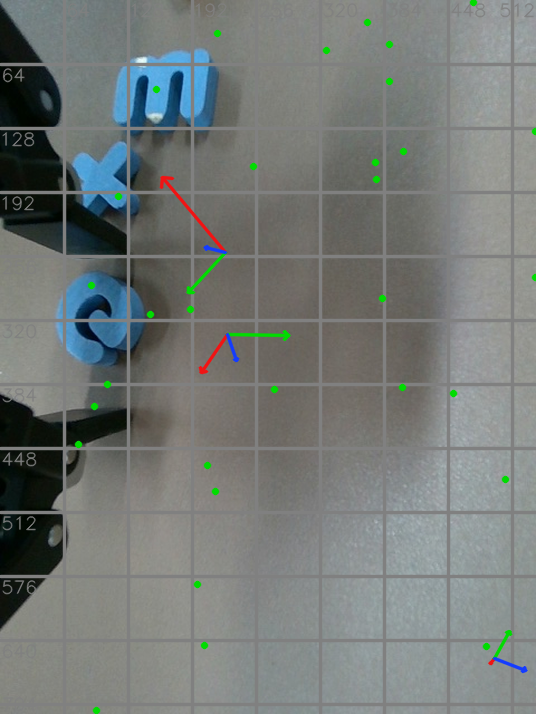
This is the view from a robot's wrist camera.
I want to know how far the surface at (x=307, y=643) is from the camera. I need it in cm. 12.8
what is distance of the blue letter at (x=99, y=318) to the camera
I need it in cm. 15.0
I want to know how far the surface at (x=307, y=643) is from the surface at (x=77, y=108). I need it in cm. 20.6
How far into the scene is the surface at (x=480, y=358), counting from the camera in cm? 11.9
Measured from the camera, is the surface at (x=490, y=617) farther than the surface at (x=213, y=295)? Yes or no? No.
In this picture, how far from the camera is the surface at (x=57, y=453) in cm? 10.8
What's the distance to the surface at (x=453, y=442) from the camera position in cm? 12.0
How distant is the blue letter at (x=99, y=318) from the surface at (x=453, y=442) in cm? 12.0
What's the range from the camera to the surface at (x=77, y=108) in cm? 16.7
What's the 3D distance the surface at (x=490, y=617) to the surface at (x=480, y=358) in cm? 6.9
